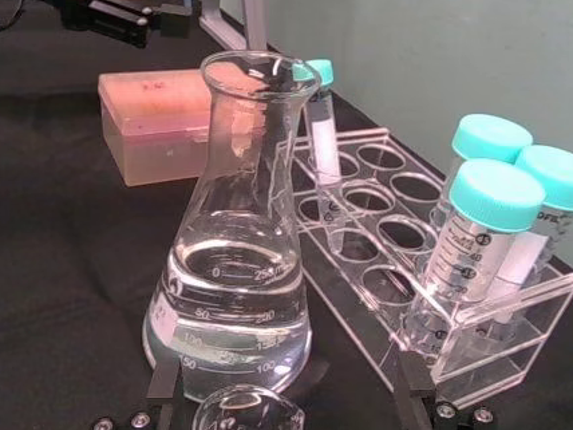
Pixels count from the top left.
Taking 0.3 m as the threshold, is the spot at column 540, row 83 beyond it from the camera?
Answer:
yes
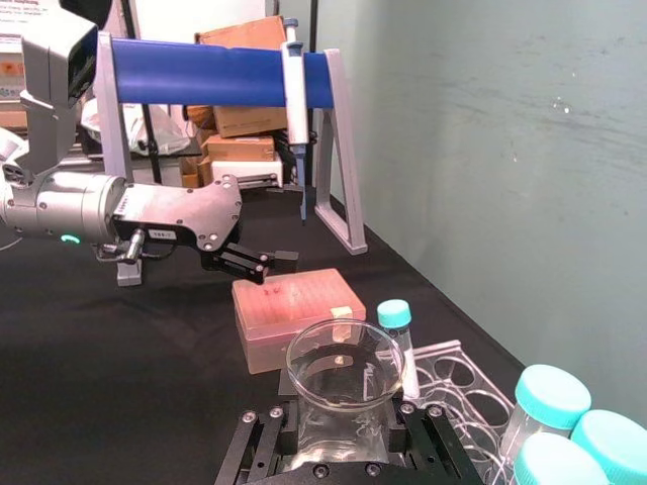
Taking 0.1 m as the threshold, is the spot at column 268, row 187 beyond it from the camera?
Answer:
yes
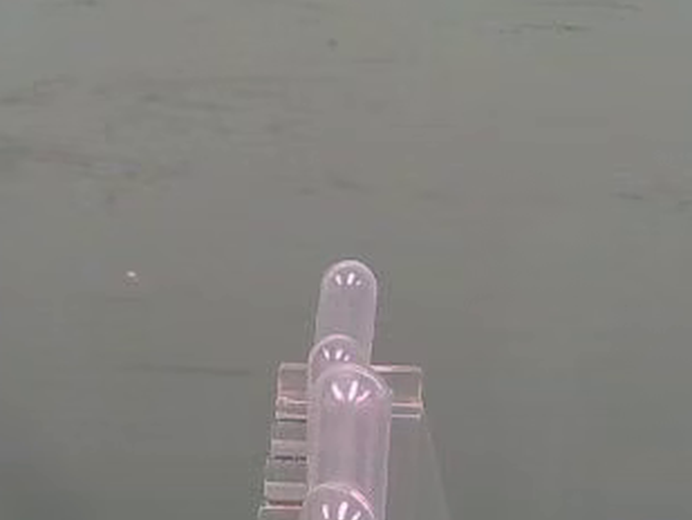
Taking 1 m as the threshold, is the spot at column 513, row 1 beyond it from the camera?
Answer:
no
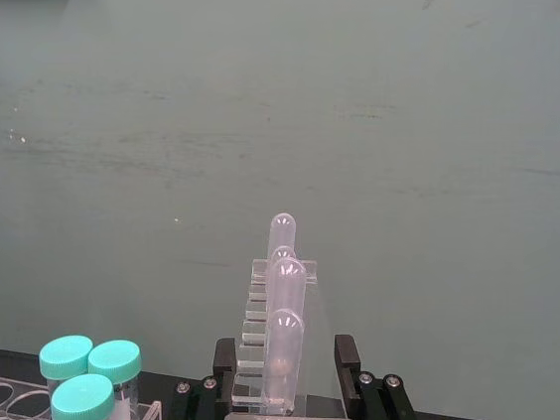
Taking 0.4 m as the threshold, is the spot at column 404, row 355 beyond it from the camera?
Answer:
yes
